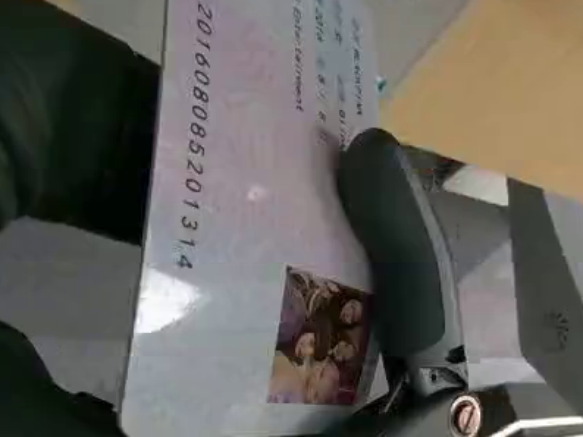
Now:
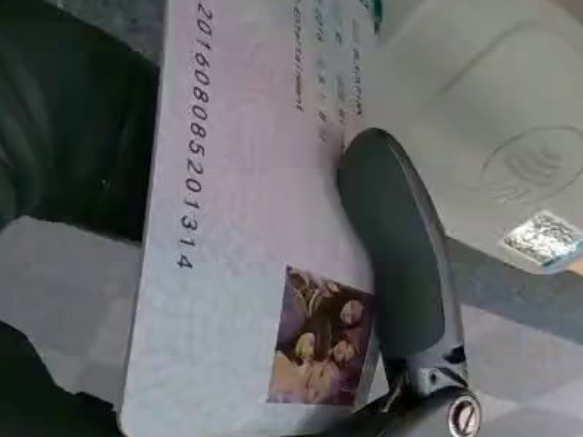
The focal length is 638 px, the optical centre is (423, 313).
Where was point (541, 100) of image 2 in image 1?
out of view
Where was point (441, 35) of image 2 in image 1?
out of view
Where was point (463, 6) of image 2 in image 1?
out of view
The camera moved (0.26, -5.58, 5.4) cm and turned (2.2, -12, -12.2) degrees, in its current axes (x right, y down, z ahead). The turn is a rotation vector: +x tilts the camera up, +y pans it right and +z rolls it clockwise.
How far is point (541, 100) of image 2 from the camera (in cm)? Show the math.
Same point in image 1: out of view, so can't triangulate
Estimated depth ≈ 15.8 cm
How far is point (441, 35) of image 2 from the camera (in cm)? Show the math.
Same point in image 1: out of view, so can't triangulate
Estimated depth ≈ 14.1 cm
